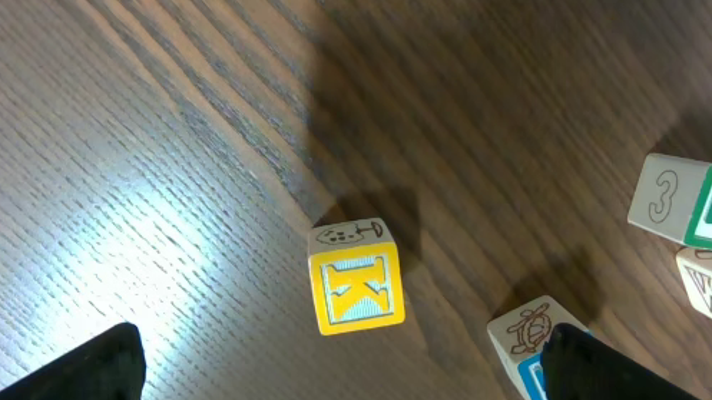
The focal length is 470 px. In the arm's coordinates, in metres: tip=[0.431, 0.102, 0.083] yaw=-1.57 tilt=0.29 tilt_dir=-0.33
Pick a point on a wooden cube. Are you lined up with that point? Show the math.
Wooden cube: at (354, 263)
Going straight down, the gripper lands at: (319, 257)
Offset right in the image ~ 0.011 m
Offset up in the image ~ -0.002 m
Image right, in the arm's axes = (cos(yaw), sin(yaw)) = (cos(-1.57), sin(-1.57)) = (0.001, -1.000)
Image up, in the arm's axes = (-sin(yaw), cos(yaw)) = (1.000, 0.001)
Move = offset right * image right + offset up * image up = 0.011 * (0.001, -1.000) + (-0.002) * (1.000, 0.001) = (-0.002, -0.011) m
Target = tip + move = (0.431, 0.102) + (-0.002, -0.011) = (0.429, 0.091) m
Distance to move = sqrt((-0.002)**2 + (-0.011)**2) = 0.011 m
Lined up (within 0.02 m)? 0.011 < 0.02, so yes
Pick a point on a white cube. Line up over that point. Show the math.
White cube: at (519, 330)
Going straight down, the gripper lands at: (319, 257)
Offset right in the image ~ 0.080 m
Offset up in the image ~ -0.038 m
Image right, in the arm's axes = (cos(yaw), sin(yaw)) = (cos(-1.57), sin(-1.57)) = (0.001, -1.000)
Image up, in the arm's axes = (-sin(yaw), cos(yaw)) = (1.000, 0.001)
Move = offset right * image right + offset up * image up = 0.080 * (0.001, -1.000) + (-0.038) * (1.000, 0.001) = (-0.038, -0.080) m
Target = tip + move = (0.431, 0.102) + (-0.038, -0.080) = (0.393, 0.022) m
Distance to move = sqrt((-0.038)**2 + (-0.080)**2) = 0.089 m
Lined up already (within 0.02 m)? 0.089 >= 0.02, so no
